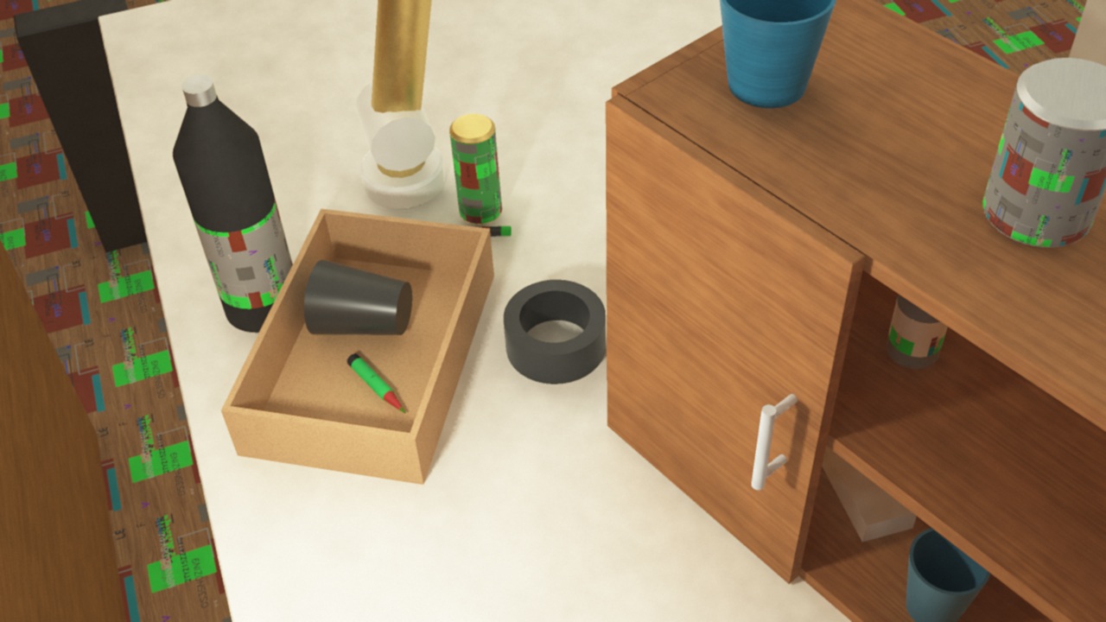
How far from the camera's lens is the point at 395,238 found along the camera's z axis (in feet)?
4.68

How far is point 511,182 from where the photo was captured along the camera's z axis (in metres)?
1.56

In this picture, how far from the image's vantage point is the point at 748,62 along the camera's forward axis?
3.079 ft

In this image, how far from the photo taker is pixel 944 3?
3360mm

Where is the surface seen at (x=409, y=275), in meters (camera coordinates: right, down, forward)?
(-0.168, -0.042, 1.451)

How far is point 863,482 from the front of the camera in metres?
1.18

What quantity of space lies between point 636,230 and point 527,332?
0.36 metres

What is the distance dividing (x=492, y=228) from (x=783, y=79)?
1.971 feet

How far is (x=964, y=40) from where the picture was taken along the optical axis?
3.24 meters

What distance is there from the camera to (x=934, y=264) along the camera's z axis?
0.85 metres

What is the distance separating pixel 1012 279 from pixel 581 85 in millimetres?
941

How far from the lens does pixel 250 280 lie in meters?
1.34

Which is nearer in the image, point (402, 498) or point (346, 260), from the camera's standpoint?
point (402, 498)

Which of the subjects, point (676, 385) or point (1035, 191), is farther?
point (676, 385)

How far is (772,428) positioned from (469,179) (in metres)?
0.60

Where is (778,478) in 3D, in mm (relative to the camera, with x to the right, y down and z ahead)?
(195, 144, 1072)

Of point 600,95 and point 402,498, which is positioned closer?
point 402,498

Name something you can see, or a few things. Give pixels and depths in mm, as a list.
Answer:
- marker (373, 381): 1323 mm
